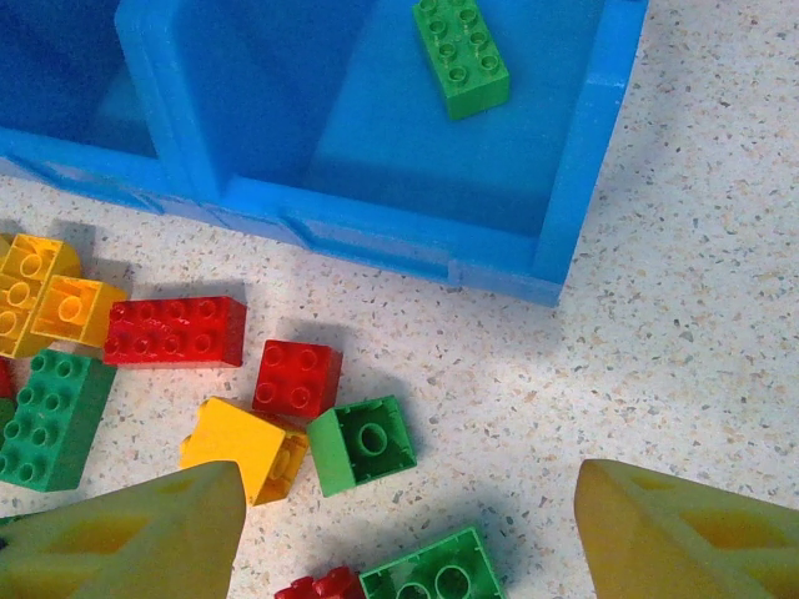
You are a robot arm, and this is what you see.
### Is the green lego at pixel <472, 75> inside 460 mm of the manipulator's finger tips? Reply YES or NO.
YES

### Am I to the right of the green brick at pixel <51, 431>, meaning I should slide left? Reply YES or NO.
YES

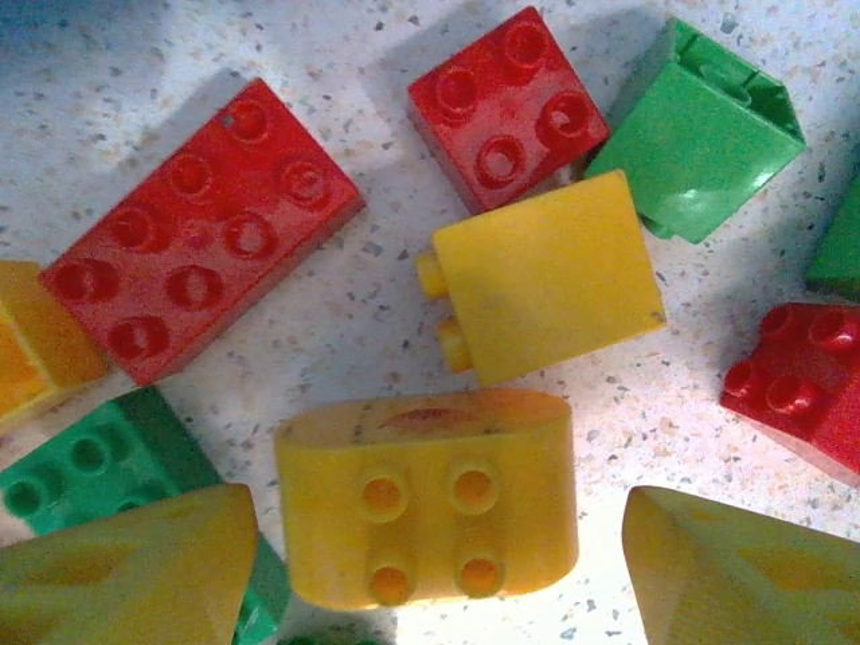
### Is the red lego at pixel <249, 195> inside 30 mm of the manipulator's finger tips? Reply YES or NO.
NO

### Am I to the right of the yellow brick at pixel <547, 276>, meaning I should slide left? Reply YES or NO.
NO

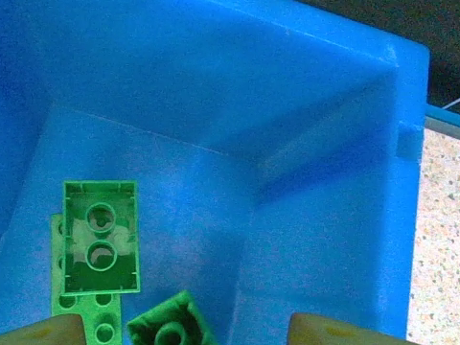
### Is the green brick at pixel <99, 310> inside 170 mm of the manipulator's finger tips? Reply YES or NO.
YES

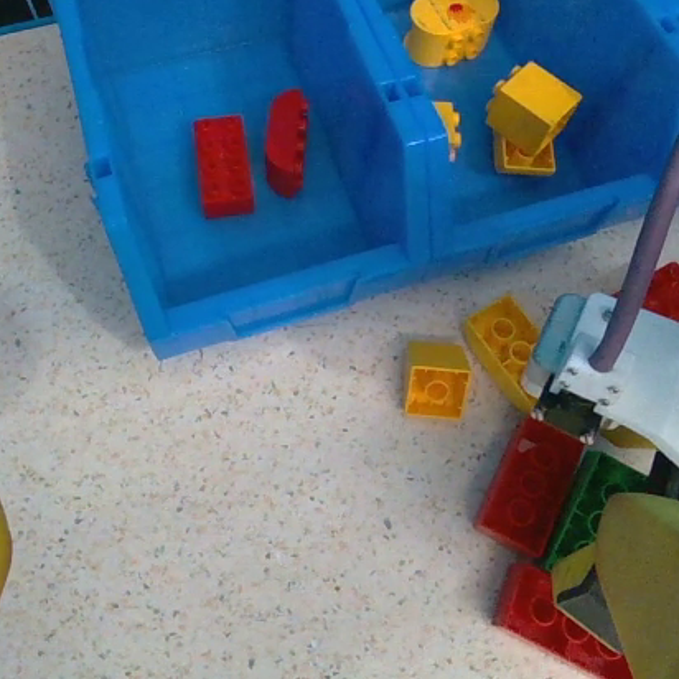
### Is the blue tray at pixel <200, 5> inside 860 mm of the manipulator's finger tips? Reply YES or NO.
YES

